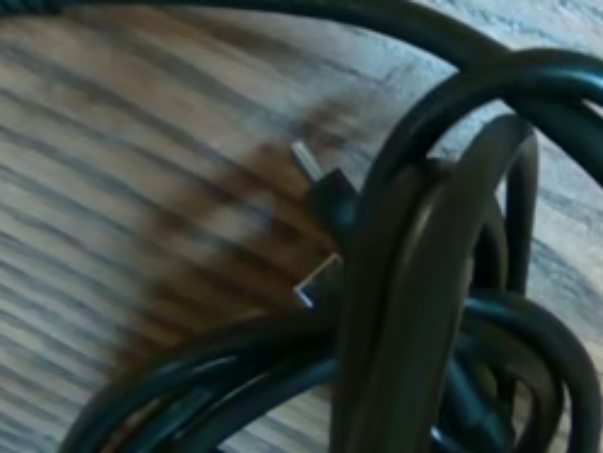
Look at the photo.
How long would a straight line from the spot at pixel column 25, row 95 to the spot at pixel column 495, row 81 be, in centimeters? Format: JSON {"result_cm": 7.7}
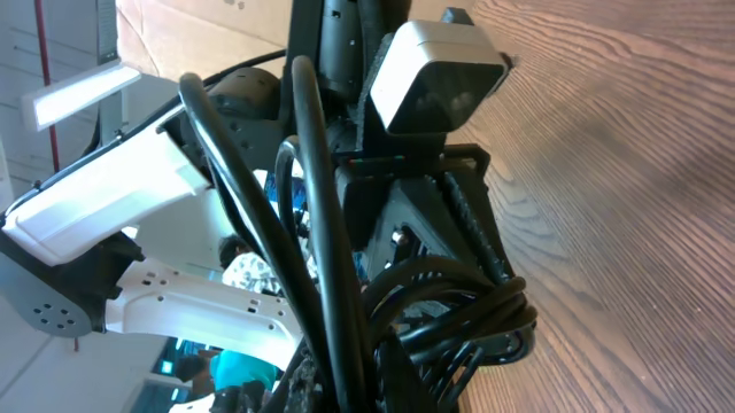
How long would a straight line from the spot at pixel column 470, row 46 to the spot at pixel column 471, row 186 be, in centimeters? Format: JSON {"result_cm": 6.5}
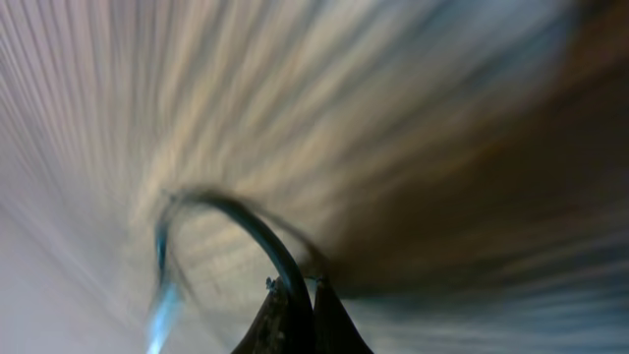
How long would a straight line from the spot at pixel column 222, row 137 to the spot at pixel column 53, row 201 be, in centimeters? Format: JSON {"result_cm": 29.2}
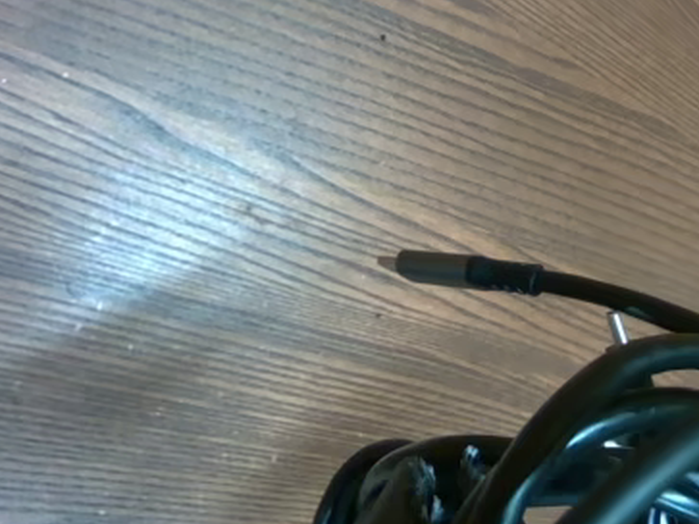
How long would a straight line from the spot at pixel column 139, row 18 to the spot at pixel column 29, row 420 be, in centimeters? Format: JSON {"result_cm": 16.0}
